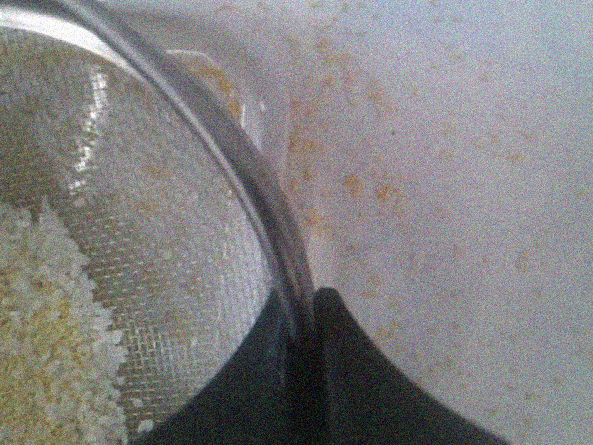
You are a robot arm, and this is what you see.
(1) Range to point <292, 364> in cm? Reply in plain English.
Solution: 9.2 cm.
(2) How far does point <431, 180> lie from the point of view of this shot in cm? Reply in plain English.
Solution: The camera is 14.2 cm from point <431, 180>.
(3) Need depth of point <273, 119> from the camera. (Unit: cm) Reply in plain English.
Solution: The depth is 14.5 cm.
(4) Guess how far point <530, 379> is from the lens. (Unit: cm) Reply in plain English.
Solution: It's about 14.7 cm away.
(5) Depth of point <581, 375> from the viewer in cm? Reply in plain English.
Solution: The depth is 14.4 cm.
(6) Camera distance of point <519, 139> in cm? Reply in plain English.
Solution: 13.7 cm from the camera.
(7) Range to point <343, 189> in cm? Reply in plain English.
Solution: Depth: 14.6 cm.
